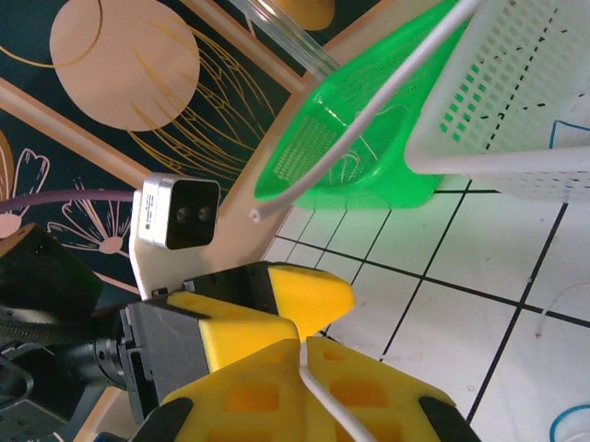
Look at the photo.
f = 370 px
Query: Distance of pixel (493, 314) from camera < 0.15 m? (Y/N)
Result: N
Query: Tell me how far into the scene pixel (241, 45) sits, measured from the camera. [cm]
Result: 74.7 cm.
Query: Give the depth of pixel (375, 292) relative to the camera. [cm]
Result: Roughly 39.8 cm from the viewpoint.
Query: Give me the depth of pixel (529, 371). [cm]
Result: The depth is 23.6 cm.
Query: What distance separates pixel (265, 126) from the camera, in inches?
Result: It's about 30.8 in away.
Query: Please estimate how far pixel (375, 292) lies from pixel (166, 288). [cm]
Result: Roughly 25.0 cm.
